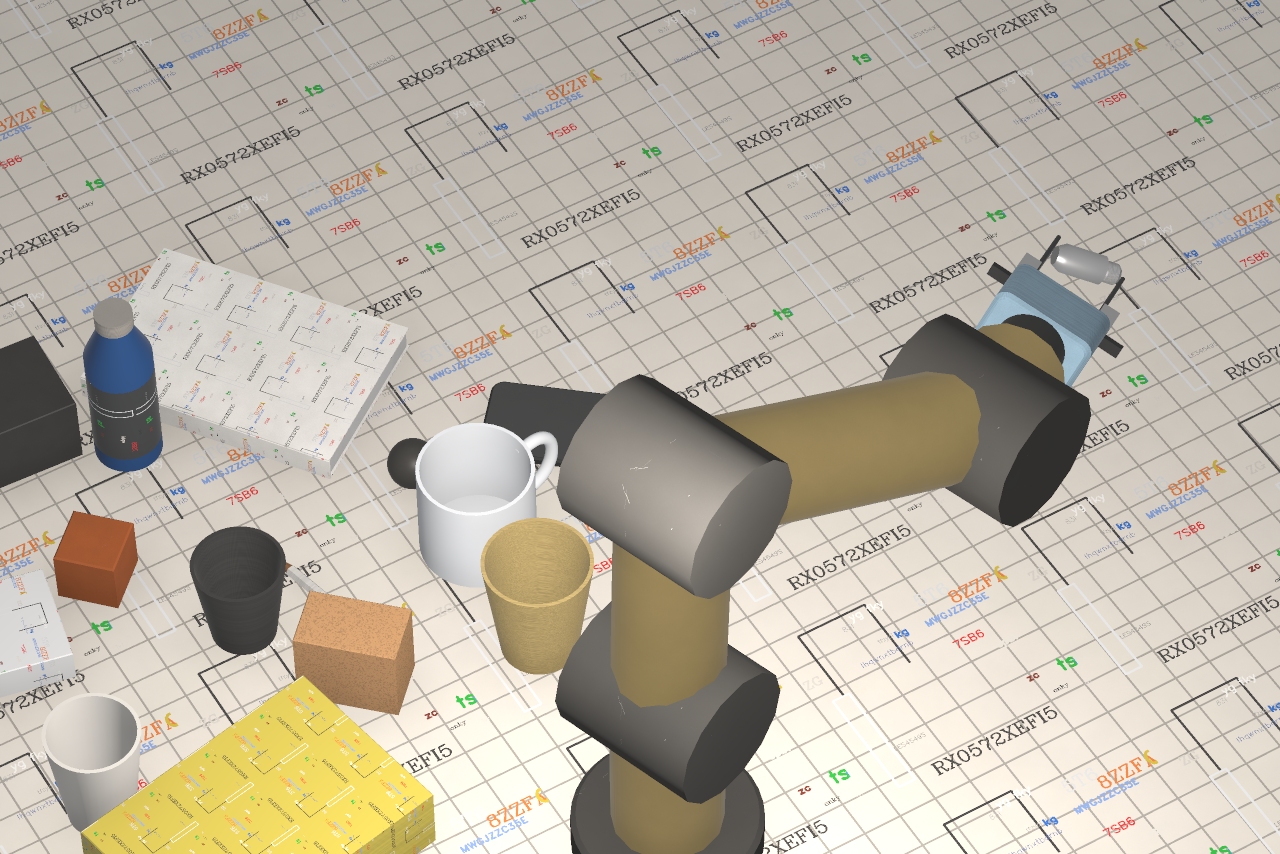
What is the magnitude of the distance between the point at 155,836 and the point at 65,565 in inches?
10.87

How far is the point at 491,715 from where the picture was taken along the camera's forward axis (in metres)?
4.035

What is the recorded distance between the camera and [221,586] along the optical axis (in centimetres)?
408.0

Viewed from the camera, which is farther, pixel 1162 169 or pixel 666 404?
pixel 1162 169

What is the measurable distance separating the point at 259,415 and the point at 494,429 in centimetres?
20.8

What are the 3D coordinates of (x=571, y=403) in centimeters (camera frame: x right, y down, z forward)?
(-5.4, -1.8, 421.8)

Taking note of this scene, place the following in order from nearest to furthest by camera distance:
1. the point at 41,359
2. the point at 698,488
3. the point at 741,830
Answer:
the point at 698,488
the point at 741,830
the point at 41,359

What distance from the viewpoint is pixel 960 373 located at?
3.801m

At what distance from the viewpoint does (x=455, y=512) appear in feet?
13.276

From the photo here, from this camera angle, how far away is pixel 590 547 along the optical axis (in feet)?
13.157

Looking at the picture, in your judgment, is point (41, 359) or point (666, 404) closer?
point (666, 404)

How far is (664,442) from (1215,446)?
0.735 m

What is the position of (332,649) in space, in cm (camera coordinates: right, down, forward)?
(-22.8, 16.5, 398.9)

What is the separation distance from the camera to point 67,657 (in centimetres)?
403.8

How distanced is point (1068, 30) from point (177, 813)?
3.575 feet

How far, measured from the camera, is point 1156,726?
402.7 centimetres

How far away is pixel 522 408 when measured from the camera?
4215mm
